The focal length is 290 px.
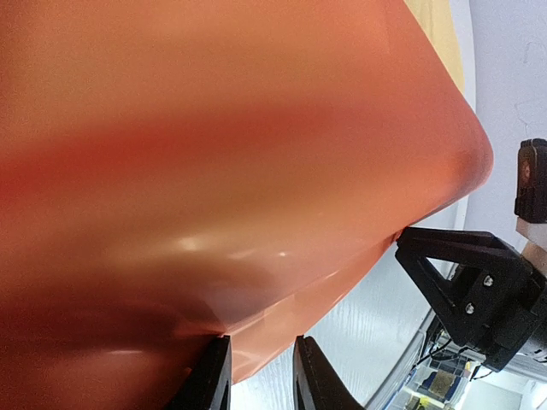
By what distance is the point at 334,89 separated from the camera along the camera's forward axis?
111 mm

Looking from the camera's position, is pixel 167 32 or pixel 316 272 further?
pixel 316 272

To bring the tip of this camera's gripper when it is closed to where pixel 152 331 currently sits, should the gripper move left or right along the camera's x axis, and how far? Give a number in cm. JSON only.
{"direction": "left", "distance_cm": 3.3}

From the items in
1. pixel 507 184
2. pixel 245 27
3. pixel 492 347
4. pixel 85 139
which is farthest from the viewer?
pixel 507 184

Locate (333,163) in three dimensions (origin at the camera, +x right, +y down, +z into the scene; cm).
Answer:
(2.7, -1.4, 11.4)

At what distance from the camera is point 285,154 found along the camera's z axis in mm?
95

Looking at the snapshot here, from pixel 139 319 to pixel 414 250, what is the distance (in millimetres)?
163

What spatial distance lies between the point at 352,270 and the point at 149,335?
0.387 ft

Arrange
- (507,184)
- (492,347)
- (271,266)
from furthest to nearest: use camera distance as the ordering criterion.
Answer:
(507,184) → (492,347) → (271,266)

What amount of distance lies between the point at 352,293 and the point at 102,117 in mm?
161

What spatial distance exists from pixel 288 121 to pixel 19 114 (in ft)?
0.259

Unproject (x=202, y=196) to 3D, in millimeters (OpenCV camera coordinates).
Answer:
(-17, -1, 76)

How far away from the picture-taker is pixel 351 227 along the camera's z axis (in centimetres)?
13.2

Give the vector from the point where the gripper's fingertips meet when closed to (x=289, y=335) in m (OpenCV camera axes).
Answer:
(0.011, 0.012, 0.033)

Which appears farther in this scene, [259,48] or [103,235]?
[259,48]

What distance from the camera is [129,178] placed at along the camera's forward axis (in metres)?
0.063

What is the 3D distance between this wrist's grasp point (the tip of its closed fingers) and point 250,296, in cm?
1.9

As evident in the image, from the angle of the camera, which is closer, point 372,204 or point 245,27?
point 245,27

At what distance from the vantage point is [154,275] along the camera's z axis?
7.0cm

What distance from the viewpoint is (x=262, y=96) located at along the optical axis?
8.6 centimetres

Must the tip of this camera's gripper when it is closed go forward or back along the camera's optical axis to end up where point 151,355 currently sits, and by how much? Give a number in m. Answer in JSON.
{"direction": "back", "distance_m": 0.019}

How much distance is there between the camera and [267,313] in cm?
11.0

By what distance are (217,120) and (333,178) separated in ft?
0.188

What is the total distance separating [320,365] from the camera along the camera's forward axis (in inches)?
2.81

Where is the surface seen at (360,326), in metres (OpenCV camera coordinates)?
(0.069, 0.094, 0.193)

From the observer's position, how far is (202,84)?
7.2 centimetres

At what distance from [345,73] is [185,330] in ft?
0.382
